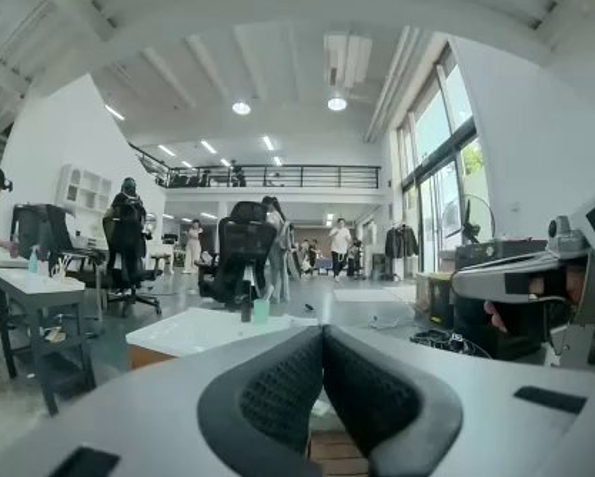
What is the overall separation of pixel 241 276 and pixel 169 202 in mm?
6957

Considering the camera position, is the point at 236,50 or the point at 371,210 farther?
the point at 371,210

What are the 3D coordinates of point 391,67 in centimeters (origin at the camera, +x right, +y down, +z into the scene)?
(214.7, -402.8, 390.6)

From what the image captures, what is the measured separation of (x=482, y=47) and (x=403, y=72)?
2.837 m

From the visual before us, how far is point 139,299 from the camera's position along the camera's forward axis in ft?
7.656

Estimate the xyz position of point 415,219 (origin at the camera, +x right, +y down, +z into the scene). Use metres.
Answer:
(3.067, -0.475, 5.086)

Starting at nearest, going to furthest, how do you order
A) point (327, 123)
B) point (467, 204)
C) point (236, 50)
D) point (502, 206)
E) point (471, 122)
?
point (502, 206) < point (467, 204) < point (471, 122) < point (236, 50) < point (327, 123)

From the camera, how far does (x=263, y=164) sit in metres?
7.402

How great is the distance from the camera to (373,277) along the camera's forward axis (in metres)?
6.205

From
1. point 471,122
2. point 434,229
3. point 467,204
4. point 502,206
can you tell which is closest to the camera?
point 502,206

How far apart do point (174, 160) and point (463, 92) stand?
30.740 ft

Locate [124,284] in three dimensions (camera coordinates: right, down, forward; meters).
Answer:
(-1.868, 0.521, 2.033)

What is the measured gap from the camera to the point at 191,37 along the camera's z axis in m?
4.145

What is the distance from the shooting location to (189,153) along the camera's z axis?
25.419 feet

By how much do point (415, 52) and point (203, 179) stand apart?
760.6 cm

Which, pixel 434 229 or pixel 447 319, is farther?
pixel 434 229

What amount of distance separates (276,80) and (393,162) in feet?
14.898

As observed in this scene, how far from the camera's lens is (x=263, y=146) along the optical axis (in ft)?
24.242

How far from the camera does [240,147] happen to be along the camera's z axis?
303.18 inches

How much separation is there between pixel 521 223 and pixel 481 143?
4.055ft

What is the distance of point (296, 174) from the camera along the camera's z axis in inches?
291.54

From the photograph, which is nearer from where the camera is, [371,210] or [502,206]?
[502,206]

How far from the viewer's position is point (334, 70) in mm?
4077
